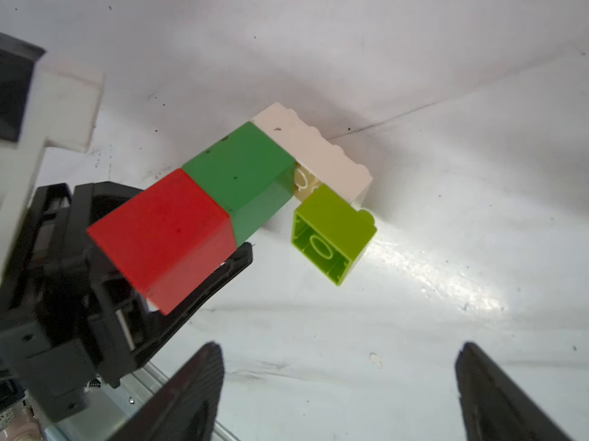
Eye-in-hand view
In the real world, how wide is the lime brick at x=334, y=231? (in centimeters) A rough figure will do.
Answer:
3 cm
